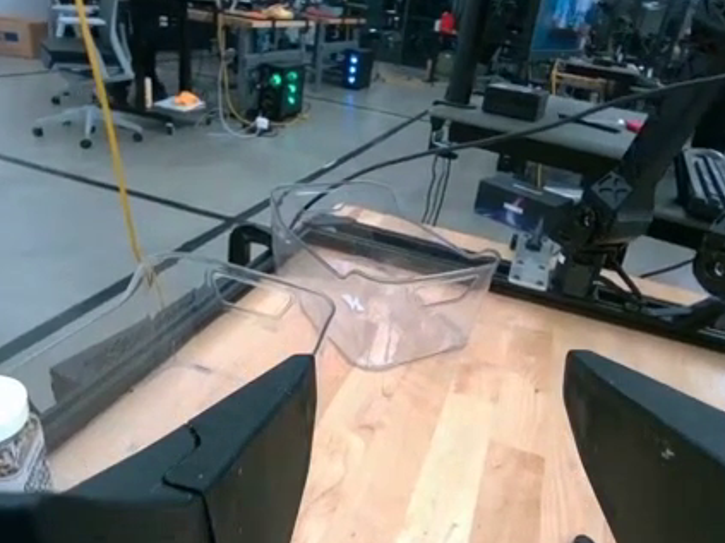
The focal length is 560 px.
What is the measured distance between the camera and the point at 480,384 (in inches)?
21.10

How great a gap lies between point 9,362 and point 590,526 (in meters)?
1.786

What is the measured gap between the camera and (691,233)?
904 millimetres

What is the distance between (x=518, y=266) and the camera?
0.744m

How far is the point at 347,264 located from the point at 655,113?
39.8 centimetres

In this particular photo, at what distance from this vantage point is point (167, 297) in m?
0.585

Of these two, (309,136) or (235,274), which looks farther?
(309,136)

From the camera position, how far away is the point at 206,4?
405.4 cm

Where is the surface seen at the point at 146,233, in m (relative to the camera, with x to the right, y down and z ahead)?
(-0.993, -0.173, 2.589)

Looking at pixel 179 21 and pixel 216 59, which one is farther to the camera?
pixel 216 59

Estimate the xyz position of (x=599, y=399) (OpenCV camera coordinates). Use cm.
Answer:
(3.9, 2.1, 9.0)

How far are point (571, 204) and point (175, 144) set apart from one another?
11.677 ft

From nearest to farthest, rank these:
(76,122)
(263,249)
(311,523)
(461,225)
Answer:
(311,523), (263,249), (461,225), (76,122)

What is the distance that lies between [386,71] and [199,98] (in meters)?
2.193

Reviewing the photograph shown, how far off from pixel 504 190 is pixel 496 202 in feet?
0.316

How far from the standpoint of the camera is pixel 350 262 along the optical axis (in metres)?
0.731

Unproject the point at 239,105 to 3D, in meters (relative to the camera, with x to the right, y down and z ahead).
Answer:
(-0.981, -1.324, 4.458)

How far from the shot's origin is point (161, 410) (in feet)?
1.489

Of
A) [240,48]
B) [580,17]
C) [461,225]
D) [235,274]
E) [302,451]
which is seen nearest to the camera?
[302,451]

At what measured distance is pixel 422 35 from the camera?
207.56 inches

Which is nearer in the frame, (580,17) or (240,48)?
(580,17)

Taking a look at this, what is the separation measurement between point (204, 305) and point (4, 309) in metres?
1.748

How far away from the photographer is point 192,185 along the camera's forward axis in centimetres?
316.3
